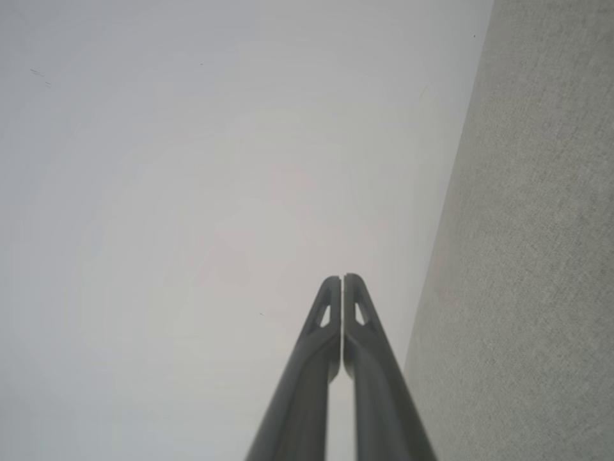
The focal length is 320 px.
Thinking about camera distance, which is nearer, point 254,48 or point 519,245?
point 519,245

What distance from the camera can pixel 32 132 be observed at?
0.476 metres

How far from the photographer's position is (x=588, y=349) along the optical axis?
0.151 meters

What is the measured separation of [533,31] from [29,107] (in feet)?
2.003

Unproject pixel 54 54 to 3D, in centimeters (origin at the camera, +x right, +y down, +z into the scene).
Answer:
(-33.5, -23.5, 43.3)

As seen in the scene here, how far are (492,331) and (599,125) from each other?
0.171 m

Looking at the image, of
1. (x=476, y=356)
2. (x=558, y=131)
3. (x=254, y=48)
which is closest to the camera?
(x=558, y=131)

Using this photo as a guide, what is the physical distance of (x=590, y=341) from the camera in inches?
5.87

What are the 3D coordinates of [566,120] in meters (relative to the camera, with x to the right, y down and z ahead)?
(0.153, -0.065, 0.170)

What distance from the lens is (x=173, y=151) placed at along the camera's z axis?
47.9 cm

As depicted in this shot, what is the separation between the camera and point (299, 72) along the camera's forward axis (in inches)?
17.37

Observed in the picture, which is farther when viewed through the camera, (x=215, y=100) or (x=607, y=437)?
(x=215, y=100)

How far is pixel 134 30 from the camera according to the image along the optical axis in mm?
422

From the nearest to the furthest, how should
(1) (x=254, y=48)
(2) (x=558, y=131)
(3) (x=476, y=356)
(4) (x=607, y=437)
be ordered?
1. (4) (x=607, y=437)
2. (2) (x=558, y=131)
3. (3) (x=476, y=356)
4. (1) (x=254, y=48)

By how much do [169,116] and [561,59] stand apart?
454 millimetres

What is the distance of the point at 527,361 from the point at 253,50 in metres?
0.464

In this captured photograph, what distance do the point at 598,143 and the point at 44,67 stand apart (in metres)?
0.609

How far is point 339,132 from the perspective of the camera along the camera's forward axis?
1.545ft

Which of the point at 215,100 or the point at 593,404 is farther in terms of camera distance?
the point at 215,100

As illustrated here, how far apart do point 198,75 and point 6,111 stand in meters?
0.284

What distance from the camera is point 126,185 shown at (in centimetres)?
50.3

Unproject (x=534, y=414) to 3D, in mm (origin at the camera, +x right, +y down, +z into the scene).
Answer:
(149, 121, 191)

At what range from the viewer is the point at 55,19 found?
1.373 ft
